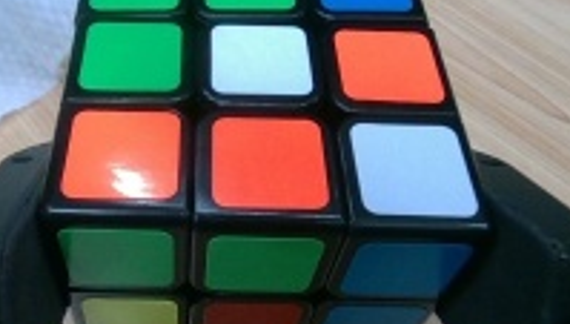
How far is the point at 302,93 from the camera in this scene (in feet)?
0.258

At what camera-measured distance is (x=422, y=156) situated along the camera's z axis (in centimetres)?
7.7

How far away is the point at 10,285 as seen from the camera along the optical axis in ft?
0.189

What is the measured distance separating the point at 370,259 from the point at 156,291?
0.088ft

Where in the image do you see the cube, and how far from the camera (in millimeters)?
[264, 124], 75 millimeters

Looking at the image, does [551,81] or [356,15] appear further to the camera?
[551,81]

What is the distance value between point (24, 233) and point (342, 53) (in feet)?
0.152

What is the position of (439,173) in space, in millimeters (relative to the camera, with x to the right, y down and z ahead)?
(17, 1, 76)

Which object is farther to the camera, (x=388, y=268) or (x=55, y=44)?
(x=55, y=44)

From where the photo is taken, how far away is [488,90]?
219 mm

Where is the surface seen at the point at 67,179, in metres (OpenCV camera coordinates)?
(-0.024, 0.002, 0.066)

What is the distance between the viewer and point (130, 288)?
0.076m

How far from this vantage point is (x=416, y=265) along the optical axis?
0.077 metres

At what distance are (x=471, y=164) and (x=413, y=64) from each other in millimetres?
16

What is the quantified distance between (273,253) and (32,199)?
0.092 feet

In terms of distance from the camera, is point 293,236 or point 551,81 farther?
point 551,81

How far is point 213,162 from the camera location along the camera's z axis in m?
0.070

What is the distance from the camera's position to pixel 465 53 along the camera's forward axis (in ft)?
0.750
